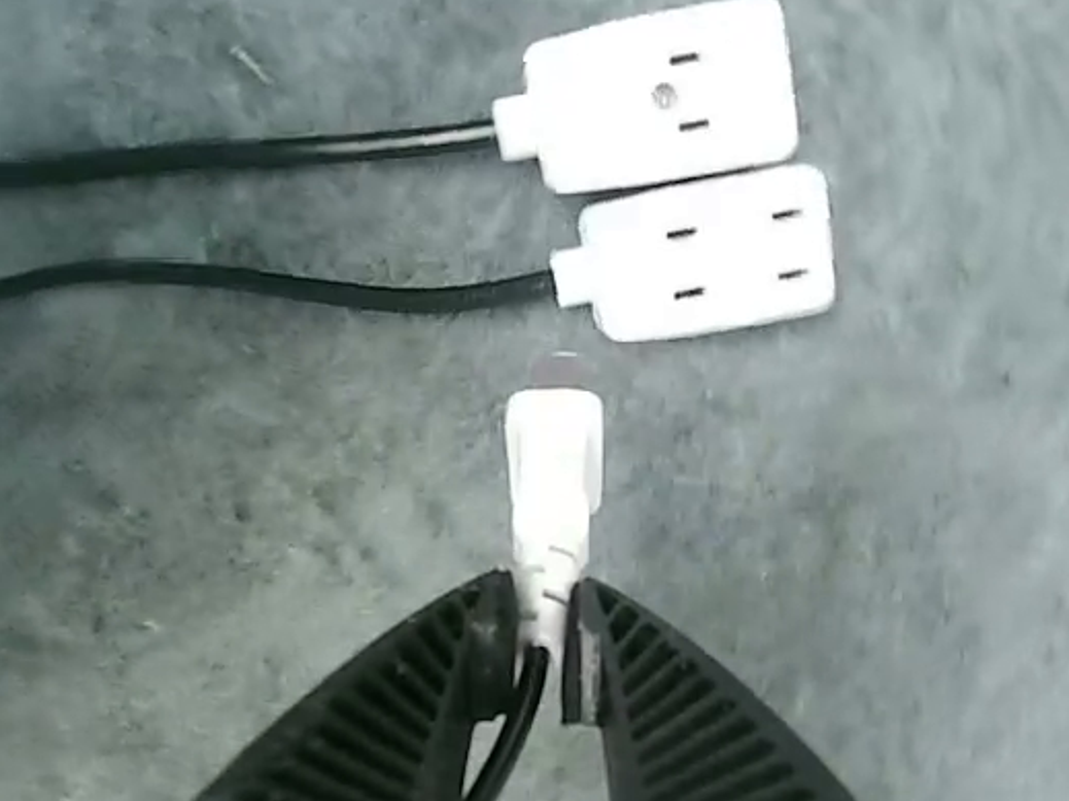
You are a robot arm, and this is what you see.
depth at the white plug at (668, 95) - 18cm
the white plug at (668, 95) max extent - 6cm
